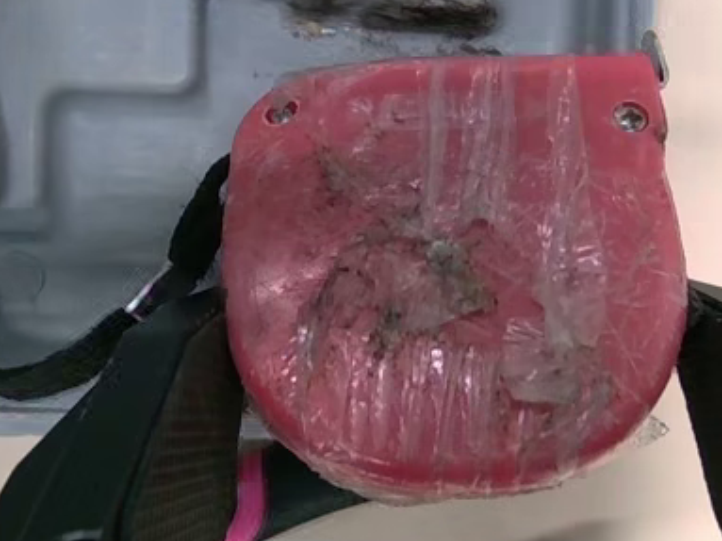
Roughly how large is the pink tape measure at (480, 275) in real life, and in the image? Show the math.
Real size ≈ 5.4 cm
Opposite edges: (227, 295), (684, 259)
Apparent size = √((684 − 227)² + (295 − 259)²) = 458 px
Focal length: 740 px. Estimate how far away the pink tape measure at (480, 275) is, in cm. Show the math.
Depth = focal length × real size ÷ apparent size = 740 × 5.4 ÷ 458 = 8.7 cm
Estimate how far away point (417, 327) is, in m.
0.08
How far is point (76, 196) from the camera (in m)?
0.12
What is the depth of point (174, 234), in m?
0.11
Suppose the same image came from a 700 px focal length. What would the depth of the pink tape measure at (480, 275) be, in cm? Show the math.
Depth = focal length × real size ÷ apparent size = 700 × 5.4 ÷ 458 = 8.3 cm
